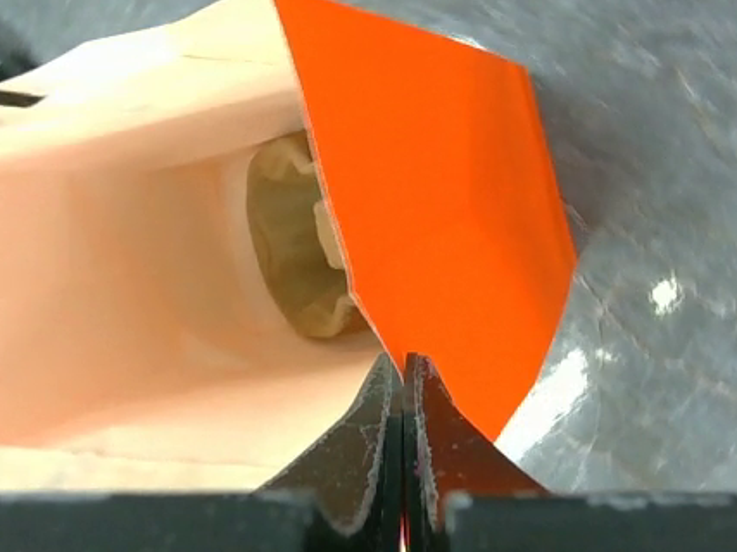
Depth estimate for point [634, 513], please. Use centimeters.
Approx. 3.3cm.

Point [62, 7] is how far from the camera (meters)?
Approx. 0.468m.

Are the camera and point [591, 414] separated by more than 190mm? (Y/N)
Y.

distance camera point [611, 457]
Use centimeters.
Approx. 37.2cm.

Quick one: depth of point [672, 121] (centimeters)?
Approx. 33.8cm.

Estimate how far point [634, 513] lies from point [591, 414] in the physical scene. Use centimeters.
Approx. 36.4cm.

